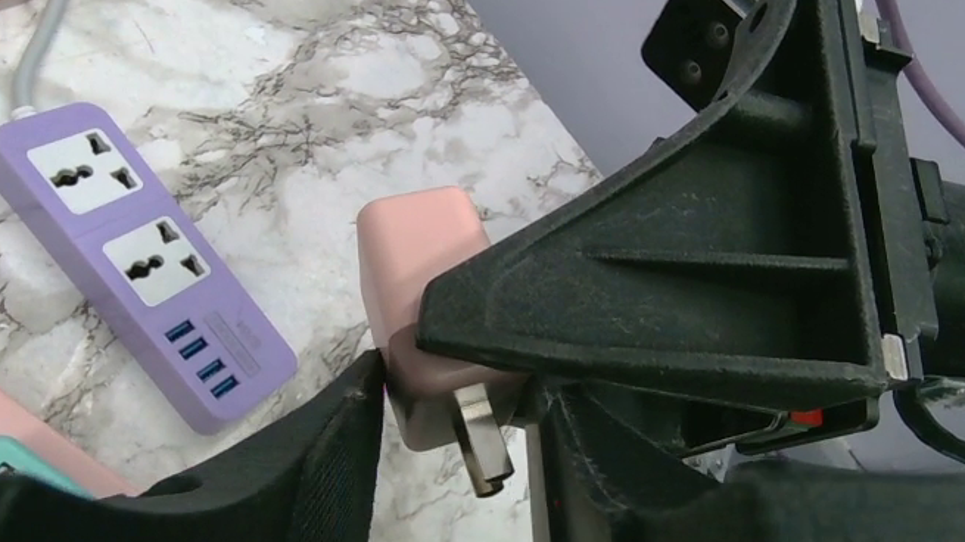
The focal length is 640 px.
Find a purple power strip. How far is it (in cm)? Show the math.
Position in the image: (75, 181)
Endpoints: (25, 118), (257, 404)
Size in the image = √((257 − 25)² + (404 − 118)²) = 368 px
Actual size ≈ 15.8 cm
Depth = focal length × actual size / size in the image = 640 × 15.8 / 368 = 27.5 cm
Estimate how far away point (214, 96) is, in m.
0.366
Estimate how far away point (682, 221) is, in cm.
13.1
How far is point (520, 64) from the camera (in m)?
0.606
